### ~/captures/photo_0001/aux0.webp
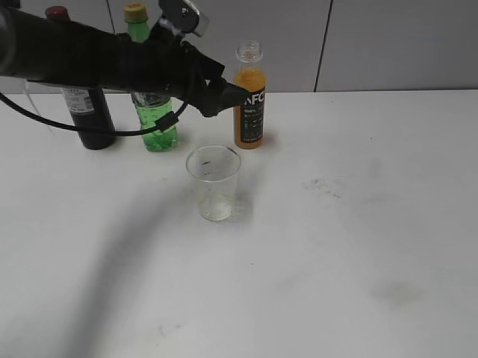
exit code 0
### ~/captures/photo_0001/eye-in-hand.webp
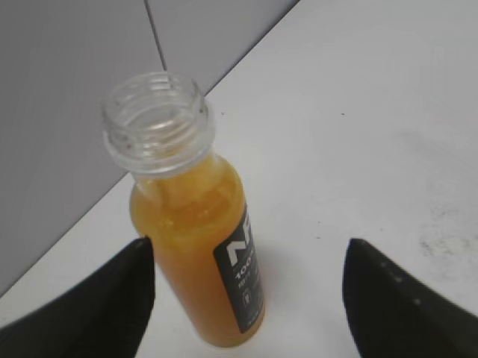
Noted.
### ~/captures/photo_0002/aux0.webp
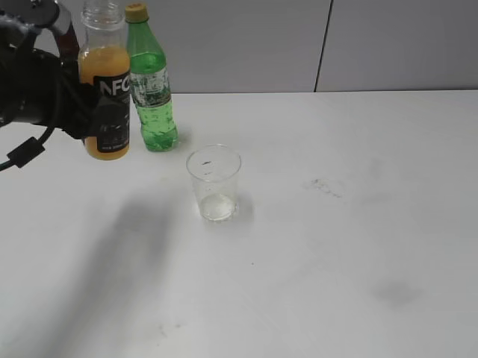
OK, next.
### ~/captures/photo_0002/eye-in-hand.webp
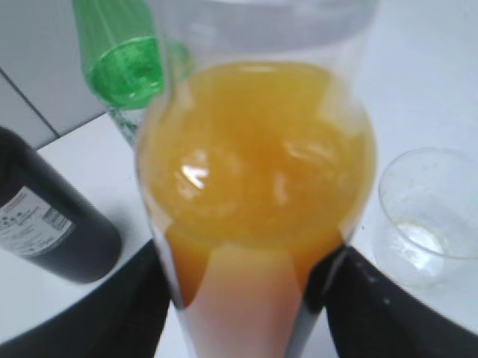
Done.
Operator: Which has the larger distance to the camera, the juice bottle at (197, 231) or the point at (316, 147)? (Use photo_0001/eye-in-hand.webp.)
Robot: The point at (316, 147).
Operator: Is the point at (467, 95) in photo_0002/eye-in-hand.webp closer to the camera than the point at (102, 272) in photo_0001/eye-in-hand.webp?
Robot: No.
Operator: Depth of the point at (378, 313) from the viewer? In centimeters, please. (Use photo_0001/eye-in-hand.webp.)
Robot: About 9.2 centimeters.
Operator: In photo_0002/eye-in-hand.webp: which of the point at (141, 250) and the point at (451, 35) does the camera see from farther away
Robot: The point at (451, 35).
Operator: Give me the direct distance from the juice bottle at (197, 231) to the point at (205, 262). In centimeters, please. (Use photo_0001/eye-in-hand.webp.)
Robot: About 2.0 centimeters.
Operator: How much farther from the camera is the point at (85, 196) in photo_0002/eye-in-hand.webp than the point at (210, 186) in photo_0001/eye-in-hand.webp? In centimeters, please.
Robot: 22.0 centimeters.
